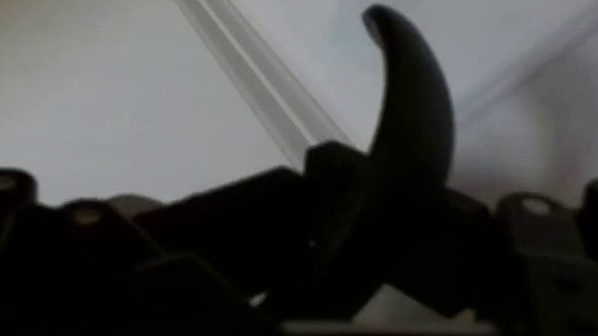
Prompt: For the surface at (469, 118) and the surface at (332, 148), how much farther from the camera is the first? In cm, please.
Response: 3.8 centimeters.

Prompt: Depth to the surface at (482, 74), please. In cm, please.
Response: 20.0 centimeters.

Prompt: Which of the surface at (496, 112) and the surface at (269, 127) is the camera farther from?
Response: The surface at (269, 127).

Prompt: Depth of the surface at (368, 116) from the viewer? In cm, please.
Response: 21.5 centimeters.

